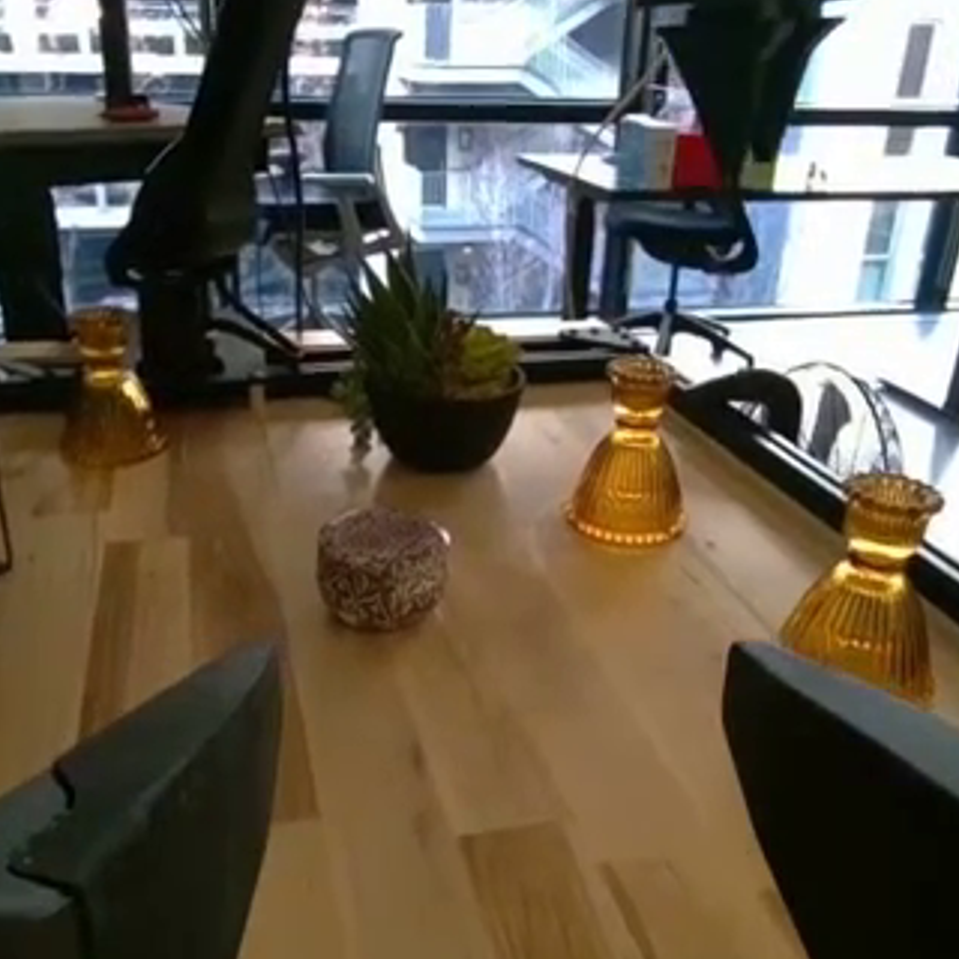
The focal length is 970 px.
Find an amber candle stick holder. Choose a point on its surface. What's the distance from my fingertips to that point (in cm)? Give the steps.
Where the fingertips would meet: pixel (523, 675), depth ≈ 10.9 cm
Amber candle stick holder: pixel (627, 498), depth ≈ 54.5 cm
Ahead = object depth - fingertip depth = 54.5 - 10.9 = 43.6 cm
Right of the fingertips ≈ 10.1 cm
Down from the fingertips ≈ -2.5 cm
Total distance = sqrt(ahead^2 + right^2 + down^2) = sqrt(43.6^2 + 10.1^2 + (-2.5)^2) = 44.8 cm
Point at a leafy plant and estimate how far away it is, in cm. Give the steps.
Location: (427, 355)
Edges: (384, 267), (435, 395)
Size in the image = sqrt((435 - 384)^2 + (395 - 267)^2) = 138 px
Actual size ≈ 8.5 cm
Distance = focal length * actual size / size in the image = 970 * 8.5 / 138 = 59.7 cm
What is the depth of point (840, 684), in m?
0.091
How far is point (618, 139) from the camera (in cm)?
249.0
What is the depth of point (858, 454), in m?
1.884
